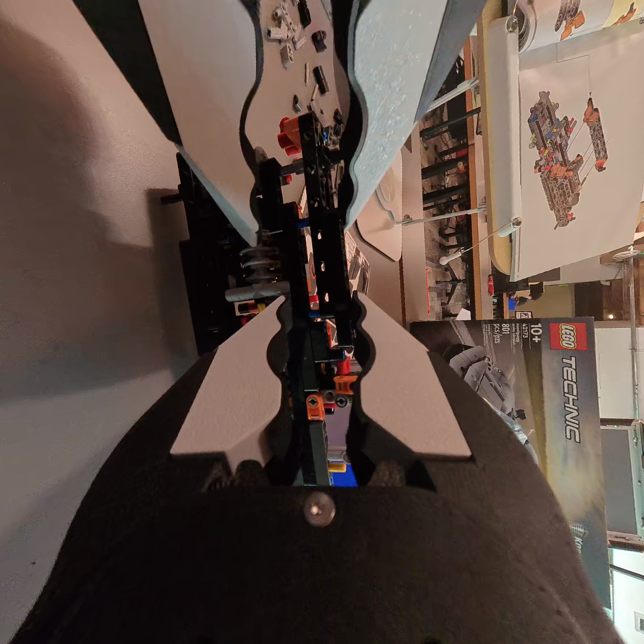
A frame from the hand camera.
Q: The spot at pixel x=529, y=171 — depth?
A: Around 0.32 meters.
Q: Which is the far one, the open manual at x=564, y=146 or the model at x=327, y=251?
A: The open manual.
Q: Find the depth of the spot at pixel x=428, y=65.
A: Around 0.08 meters.
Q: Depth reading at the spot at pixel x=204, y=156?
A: Around 0.09 meters.
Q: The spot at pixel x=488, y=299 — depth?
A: Around 1.79 meters.
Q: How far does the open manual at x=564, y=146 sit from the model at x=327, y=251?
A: Around 0.38 meters.
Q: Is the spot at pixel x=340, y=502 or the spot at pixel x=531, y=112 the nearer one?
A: The spot at pixel x=340, y=502.
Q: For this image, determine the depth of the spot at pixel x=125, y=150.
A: Around 0.15 meters.
